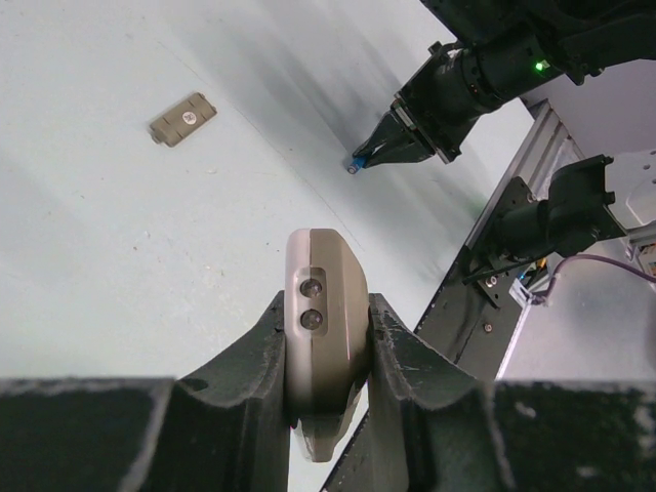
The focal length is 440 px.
Operator: Estimate how far from the lens point (646, 420) is. No need to be exact. Answer in a sentence.
Robot: I'd say 0.03 metres.
Operator: Of the two, point (53, 299) and point (270, 59), which one is farther back? Tell me briefly.
Robot: Point (270, 59), I'd say.
Operator: camera to point (38, 223) distance pls
No need to be exact. Tell me briefly.
Robot: Roughly 0.29 metres.
